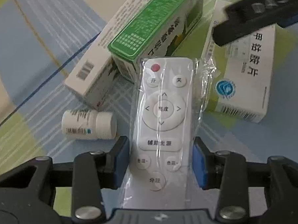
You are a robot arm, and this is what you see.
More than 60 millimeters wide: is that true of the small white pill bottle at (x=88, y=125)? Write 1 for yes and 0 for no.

0

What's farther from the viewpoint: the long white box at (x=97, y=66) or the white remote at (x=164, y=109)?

long white box

